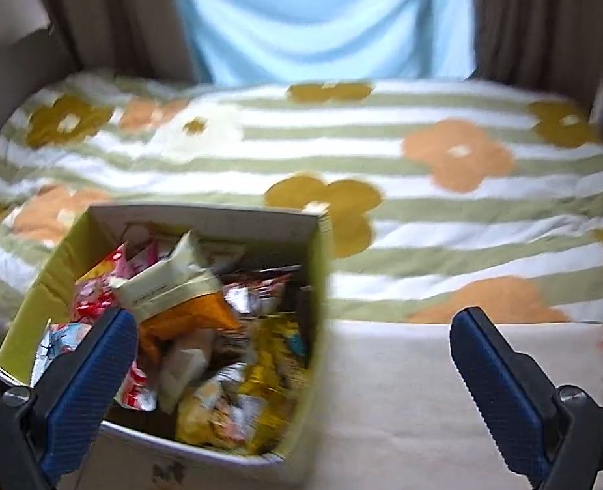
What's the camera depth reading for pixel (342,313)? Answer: 24.6 inches.
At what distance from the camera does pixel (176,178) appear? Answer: 36.8 inches.
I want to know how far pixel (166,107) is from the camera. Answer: 47.0 inches.
